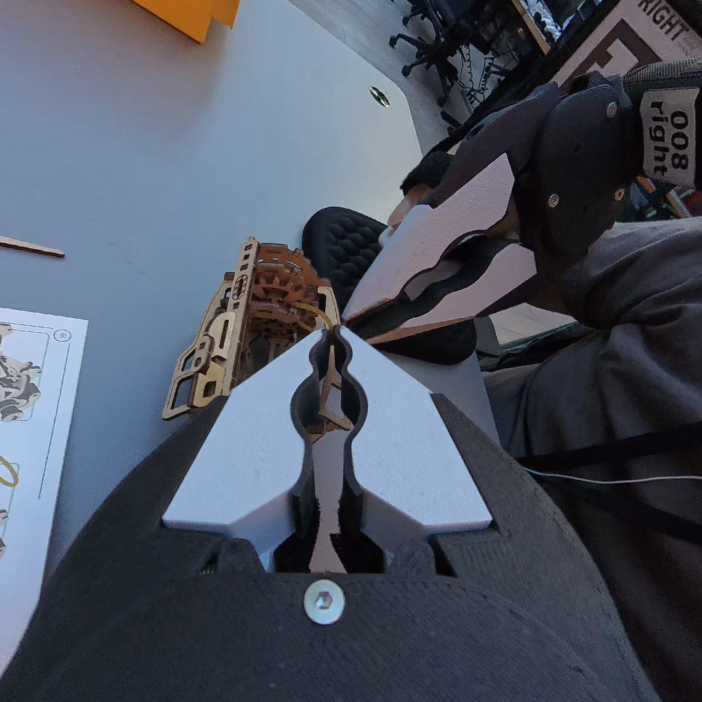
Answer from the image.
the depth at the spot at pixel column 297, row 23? 0.433 metres
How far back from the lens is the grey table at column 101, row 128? 0.212 metres
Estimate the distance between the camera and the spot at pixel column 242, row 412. 0.089 metres
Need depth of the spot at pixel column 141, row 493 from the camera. 0.067 metres
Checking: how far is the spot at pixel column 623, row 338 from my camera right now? 0.323 metres
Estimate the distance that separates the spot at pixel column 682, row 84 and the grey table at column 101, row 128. 0.294 metres
